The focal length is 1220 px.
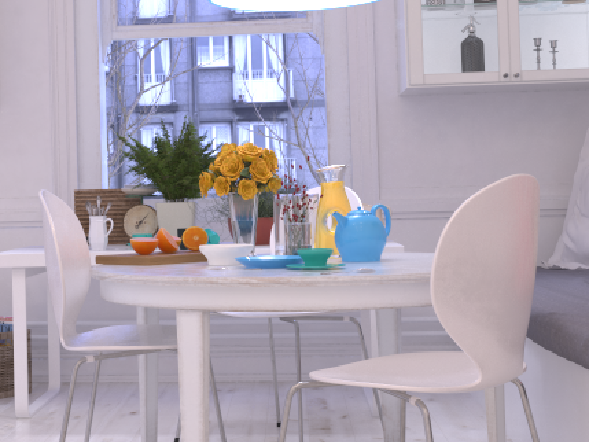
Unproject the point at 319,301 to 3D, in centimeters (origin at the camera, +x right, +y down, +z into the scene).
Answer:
(5, 18, 279)

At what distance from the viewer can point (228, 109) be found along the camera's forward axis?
8.78m

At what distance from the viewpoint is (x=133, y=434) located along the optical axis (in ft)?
13.8

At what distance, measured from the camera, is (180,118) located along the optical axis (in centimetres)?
878

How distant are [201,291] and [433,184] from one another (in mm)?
2758

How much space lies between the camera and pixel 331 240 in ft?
11.5

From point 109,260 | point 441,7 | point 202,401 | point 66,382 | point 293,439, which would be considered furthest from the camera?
point 66,382

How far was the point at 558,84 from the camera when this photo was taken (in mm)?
5149

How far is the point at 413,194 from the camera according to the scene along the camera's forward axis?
545 cm

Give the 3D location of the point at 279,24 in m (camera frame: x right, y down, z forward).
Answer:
(-0.07, -0.90, 5.57)

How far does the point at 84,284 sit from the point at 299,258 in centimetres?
68

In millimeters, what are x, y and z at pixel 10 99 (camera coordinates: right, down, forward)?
(-1293, -552, 5438)

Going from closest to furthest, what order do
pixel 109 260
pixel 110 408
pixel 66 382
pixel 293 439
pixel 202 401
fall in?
pixel 202 401
pixel 109 260
pixel 293 439
pixel 110 408
pixel 66 382

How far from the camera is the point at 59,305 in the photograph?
3.08 metres

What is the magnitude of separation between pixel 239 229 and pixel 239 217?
0.04 meters

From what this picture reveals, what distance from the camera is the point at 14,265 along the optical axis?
4440 mm

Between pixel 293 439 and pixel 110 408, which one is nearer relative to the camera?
pixel 293 439

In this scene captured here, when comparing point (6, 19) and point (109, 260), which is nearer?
point (109, 260)

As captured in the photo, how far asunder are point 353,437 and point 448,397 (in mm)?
889

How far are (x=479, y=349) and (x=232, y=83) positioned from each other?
653cm

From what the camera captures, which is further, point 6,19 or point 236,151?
point 6,19

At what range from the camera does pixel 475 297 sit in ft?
7.81

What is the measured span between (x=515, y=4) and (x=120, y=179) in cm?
436
